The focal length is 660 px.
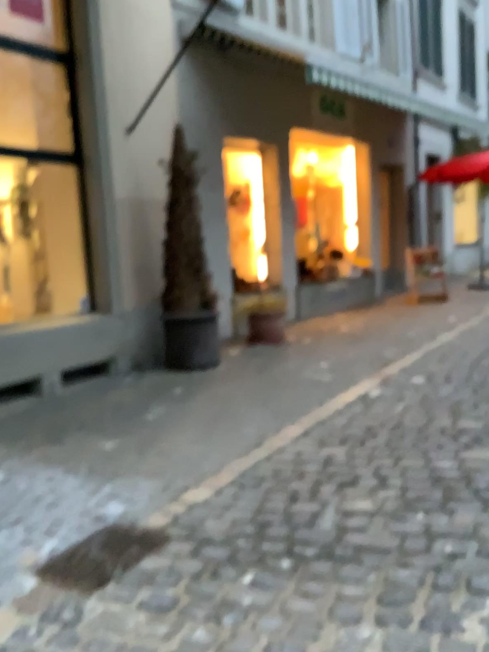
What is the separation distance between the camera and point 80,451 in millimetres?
4020

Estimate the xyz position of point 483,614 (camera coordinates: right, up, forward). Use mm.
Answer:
(763, -924, 2157)

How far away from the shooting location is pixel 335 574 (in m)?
2.53

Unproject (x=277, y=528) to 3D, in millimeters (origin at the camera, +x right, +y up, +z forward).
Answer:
(143, -901, 2960)

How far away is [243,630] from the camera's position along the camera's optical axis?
2.23 meters

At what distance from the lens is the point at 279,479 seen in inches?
139

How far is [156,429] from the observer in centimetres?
438

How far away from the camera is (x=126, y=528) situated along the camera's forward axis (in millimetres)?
3066

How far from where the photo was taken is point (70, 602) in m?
2.46

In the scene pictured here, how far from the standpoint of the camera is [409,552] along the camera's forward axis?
261cm

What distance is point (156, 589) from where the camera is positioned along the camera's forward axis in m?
2.51

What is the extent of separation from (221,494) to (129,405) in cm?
178

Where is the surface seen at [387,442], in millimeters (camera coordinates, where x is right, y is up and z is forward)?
(837, -680, 3901)
